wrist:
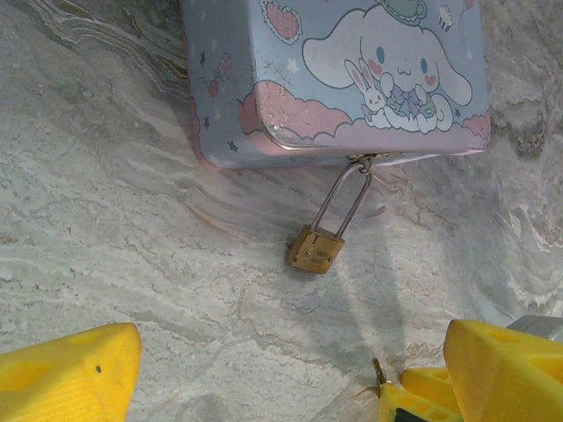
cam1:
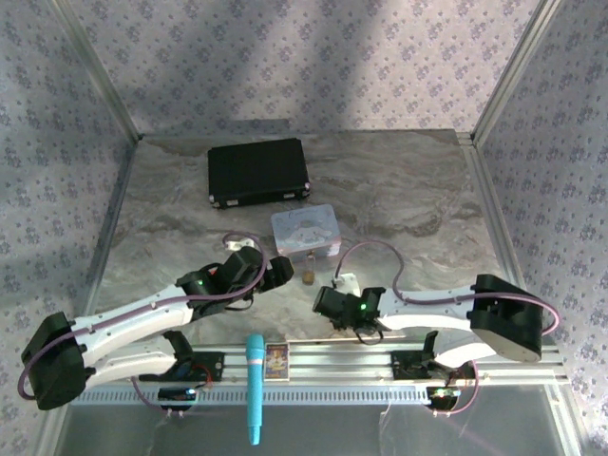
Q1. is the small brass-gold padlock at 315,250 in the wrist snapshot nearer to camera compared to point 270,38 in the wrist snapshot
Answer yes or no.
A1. no

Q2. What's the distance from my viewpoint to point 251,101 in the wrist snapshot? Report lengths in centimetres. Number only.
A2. 12.7

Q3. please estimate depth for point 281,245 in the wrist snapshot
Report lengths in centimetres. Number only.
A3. 21.5

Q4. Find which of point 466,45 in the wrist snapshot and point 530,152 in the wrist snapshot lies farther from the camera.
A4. point 530,152 in the wrist snapshot

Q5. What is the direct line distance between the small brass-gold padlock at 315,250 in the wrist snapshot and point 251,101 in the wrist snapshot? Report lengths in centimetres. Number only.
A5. 10.7

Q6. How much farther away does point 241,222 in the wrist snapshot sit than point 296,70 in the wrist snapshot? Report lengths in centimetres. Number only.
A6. 6.6

